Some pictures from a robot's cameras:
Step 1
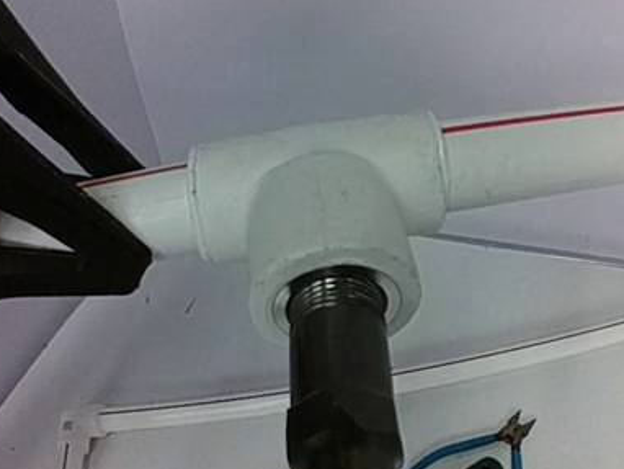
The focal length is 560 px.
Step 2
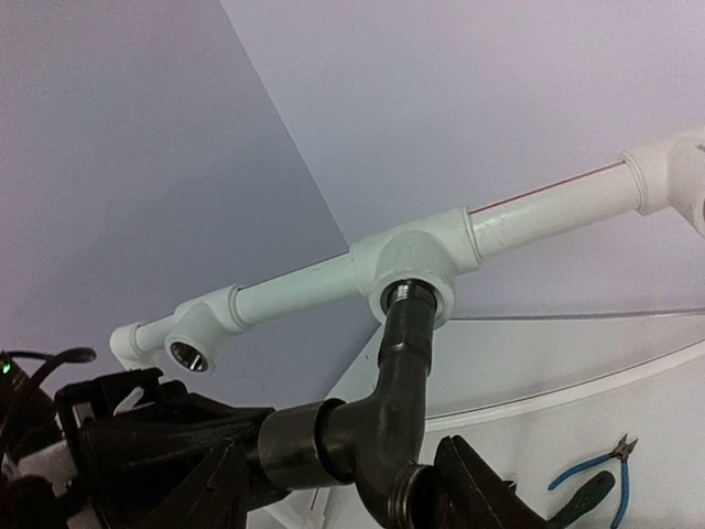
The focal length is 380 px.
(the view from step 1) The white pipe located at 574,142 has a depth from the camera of thirteen centimetres.
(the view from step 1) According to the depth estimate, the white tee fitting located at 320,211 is twelve centimetres from the camera.
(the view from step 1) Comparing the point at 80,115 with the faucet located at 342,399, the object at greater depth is the point at 80,115.
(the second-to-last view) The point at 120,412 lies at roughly fifty-four centimetres from the camera.
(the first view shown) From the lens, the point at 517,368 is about fifty-three centimetres away.
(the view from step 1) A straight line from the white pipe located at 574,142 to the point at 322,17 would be fifty-one centimetres long.
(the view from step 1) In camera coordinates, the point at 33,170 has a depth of twelve centimetres.
